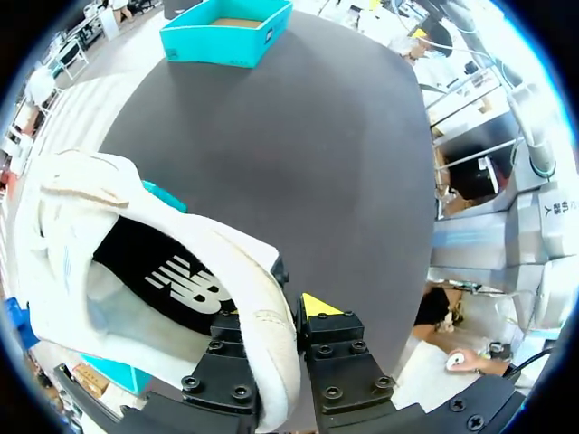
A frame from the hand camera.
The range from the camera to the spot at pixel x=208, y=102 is 36.0 centimetres.
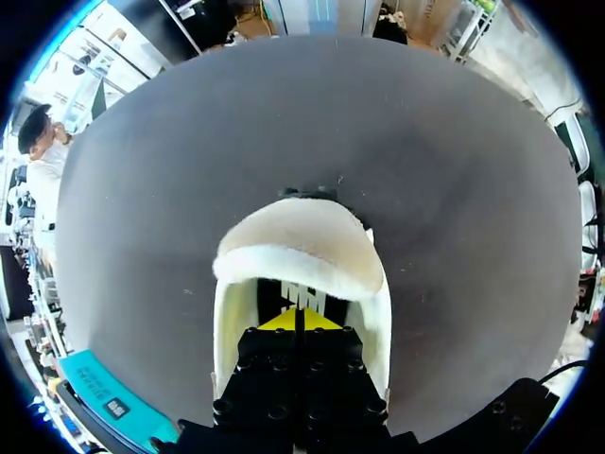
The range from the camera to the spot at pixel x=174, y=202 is 18.4 centimetres.
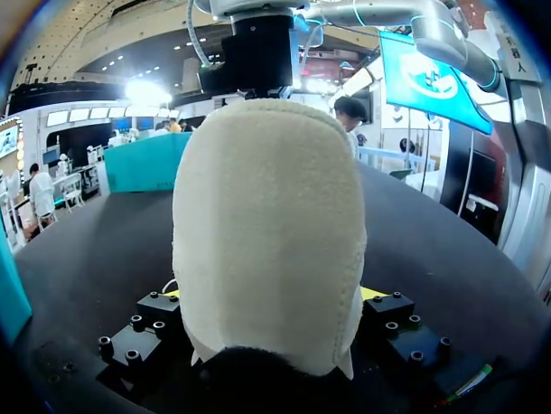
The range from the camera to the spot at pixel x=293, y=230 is 4.7 centimetres.
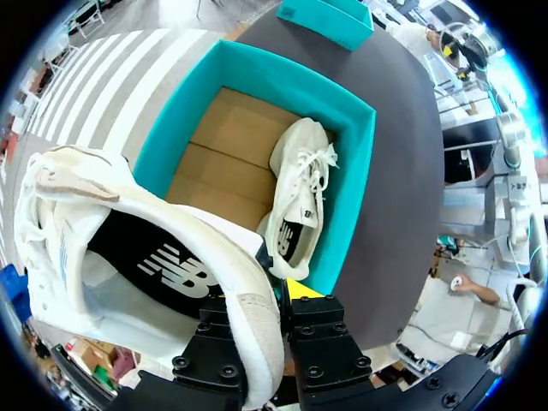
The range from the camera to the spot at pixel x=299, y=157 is 27.1 centimetres.
